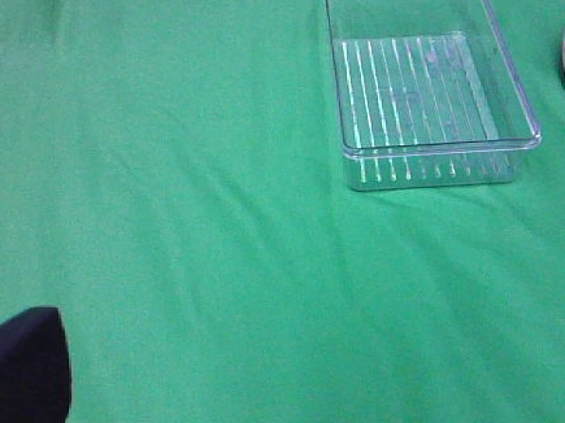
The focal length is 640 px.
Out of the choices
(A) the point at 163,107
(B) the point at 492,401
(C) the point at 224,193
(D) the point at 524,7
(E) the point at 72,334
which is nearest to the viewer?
(B) the point at 492,401

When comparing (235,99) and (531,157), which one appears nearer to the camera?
(531,157)

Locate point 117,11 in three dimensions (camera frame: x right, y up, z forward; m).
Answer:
(-0.152, 0.186, 0.597)

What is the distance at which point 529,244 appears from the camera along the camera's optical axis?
1.383 ft

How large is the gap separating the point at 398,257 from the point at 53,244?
229 millimetres

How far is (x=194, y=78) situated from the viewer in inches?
21.15

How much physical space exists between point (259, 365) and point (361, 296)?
0.076 m

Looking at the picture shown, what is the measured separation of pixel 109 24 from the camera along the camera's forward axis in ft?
1.921

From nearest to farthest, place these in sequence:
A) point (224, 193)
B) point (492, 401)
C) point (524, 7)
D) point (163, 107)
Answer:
1. point (492, 401)
2. point (224, 193)
3. point (163, 107)
4. point (524, 7)

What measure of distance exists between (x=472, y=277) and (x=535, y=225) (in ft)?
0.210

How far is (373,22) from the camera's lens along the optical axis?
0.552 meters

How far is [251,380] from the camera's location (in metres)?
0.378

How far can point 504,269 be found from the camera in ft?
1.351

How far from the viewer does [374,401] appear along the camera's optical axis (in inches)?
14.40

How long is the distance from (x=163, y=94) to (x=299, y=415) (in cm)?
28.6

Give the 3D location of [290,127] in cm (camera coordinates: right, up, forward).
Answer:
(0.6, 6.5, 49.7)

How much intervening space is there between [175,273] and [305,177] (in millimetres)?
116

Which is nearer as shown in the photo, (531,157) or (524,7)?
(531,157)

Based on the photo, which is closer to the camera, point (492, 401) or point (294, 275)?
point (492, 401)

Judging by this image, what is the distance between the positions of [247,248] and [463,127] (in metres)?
0.193

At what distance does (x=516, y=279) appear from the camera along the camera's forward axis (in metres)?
0.407

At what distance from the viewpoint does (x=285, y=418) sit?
364 millimetres

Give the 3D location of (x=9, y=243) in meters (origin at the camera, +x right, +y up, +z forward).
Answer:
(-0.181, -0.021, 0.445)
